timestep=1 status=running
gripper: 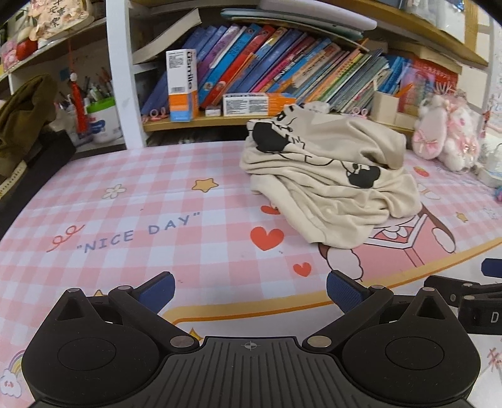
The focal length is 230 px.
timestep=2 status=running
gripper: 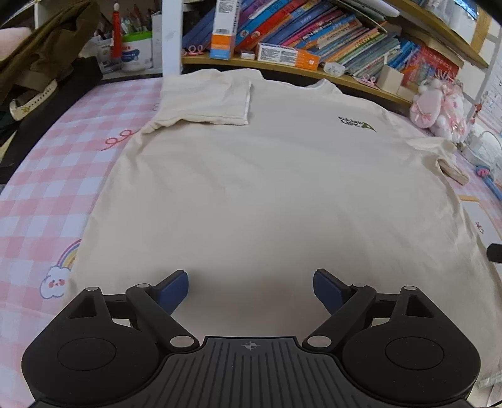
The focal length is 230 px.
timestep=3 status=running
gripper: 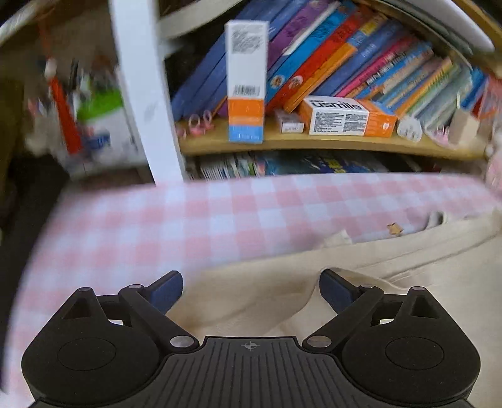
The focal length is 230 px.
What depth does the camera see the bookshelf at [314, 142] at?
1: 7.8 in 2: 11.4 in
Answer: 2
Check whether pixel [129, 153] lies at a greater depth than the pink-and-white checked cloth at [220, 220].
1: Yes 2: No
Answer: 1
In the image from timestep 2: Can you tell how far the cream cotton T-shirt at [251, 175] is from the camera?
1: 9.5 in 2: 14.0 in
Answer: 1
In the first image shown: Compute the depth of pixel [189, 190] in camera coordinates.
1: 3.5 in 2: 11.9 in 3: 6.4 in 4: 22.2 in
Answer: 2
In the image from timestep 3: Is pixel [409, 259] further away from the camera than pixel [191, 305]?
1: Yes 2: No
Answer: 1
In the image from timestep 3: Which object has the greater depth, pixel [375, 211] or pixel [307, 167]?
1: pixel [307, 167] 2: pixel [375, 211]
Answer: 1
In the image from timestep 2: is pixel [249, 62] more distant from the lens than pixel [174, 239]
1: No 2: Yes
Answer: 2
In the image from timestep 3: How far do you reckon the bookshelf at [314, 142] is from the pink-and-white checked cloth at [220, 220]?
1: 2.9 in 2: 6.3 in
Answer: 2
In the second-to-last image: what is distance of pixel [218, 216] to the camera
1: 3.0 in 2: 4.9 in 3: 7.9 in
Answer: 3
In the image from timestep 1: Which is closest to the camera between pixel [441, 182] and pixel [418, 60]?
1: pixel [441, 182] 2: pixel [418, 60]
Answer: 1
